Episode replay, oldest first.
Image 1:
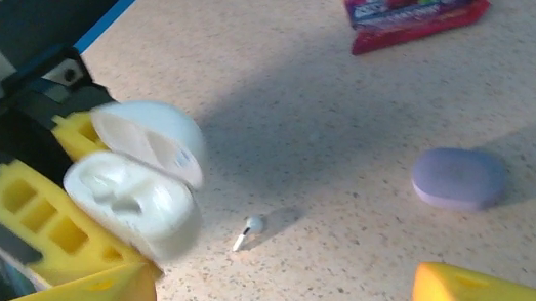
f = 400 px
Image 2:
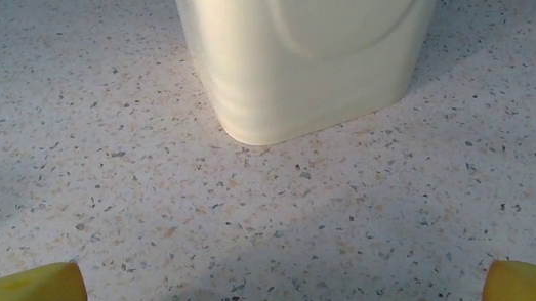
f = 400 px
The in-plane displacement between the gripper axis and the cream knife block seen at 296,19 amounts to 0.6 centimetres to the right and 4.3 centimetres up.
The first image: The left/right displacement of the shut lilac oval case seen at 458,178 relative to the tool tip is 12.0 centimetres to the right.
